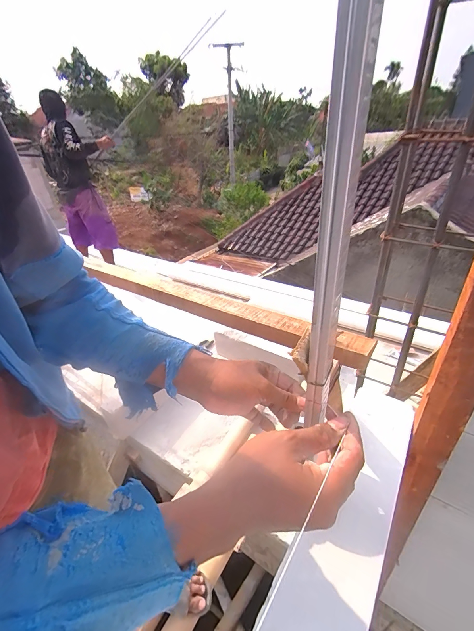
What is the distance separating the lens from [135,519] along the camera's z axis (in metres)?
0.24

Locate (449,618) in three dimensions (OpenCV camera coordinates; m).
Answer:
(0.544, 0.777, 0.764)

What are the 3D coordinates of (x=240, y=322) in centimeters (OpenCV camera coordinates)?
(0.5, 0.9, 39.9)

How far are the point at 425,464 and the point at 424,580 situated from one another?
1.620 feet

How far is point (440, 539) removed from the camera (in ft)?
2.10

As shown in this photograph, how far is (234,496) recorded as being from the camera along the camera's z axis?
0.823 feet

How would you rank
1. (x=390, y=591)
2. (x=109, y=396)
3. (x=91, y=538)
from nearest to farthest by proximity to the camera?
(x=91, y=538) → (x=390, y=591) → (x=109, y=396)

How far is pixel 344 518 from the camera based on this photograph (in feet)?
1.29

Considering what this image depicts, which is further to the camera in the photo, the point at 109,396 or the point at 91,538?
the point at 109,396

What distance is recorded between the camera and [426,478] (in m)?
0.53

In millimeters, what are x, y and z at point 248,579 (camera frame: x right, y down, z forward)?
(74, 1726, 1946)

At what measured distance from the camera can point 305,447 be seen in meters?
0.27

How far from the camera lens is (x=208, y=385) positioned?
0.38 meters

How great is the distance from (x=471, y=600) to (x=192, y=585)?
0.75m

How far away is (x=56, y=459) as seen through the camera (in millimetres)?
535

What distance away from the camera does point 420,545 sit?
687 millimetres

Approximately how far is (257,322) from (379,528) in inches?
11.96

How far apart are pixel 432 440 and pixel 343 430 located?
310 mm

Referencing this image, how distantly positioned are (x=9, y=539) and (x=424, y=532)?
79.0 cm

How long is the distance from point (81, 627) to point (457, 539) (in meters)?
0.73

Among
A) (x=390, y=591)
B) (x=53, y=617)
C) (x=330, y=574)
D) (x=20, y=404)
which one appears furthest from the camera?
(x=390, y=591)

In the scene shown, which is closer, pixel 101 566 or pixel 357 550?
pixel 101 566
